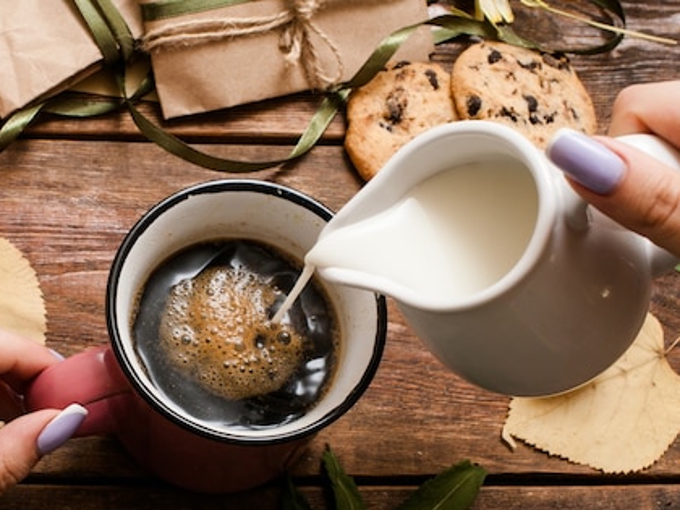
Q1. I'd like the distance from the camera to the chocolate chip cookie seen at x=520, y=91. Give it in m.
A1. 0.519

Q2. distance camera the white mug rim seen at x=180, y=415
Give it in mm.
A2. 414

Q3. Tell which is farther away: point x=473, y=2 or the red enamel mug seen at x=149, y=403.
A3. point x=473, y=2

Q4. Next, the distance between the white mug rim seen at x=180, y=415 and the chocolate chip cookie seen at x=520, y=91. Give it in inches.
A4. 7.7

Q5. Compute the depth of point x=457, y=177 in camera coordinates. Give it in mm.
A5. 396

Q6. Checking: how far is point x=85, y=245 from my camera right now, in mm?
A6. 511

